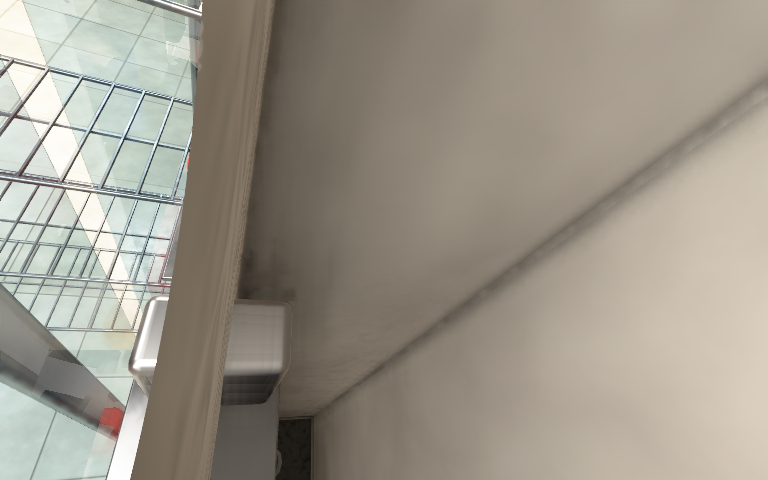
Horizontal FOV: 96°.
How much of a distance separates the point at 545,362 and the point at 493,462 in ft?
0.705

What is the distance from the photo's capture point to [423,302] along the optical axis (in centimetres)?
68.7

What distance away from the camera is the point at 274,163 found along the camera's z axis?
0.349 meters

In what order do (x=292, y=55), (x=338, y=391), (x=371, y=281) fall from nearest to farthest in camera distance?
(x=292, y=55)
(x=371, y=281)
(x=338, y=391)

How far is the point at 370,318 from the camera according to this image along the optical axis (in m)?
0.729

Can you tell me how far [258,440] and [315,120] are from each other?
556mm

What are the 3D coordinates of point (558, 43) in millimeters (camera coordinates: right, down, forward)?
(138, -155, 275)

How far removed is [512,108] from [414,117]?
0.300 feet

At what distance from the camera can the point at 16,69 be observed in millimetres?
2359

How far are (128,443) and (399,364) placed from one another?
0.613 m

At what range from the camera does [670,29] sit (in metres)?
0.275

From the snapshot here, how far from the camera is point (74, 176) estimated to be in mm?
2111

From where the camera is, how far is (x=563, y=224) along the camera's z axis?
0.499 m

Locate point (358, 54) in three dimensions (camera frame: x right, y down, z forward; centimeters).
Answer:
(-1.9, -14.2, 26.6)

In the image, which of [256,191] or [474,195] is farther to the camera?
[474,195]

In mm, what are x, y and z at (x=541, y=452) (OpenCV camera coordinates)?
(229, 309, 508)

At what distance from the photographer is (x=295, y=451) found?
1.668 m

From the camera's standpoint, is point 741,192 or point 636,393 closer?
point 741,192

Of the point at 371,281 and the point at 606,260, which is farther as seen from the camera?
the point at 371,281

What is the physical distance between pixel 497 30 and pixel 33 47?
3.652 m

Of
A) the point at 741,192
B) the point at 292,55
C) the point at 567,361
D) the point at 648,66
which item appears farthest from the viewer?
the point at 567,361

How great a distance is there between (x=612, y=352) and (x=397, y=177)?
0.343 metres

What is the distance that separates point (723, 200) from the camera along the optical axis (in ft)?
1.148
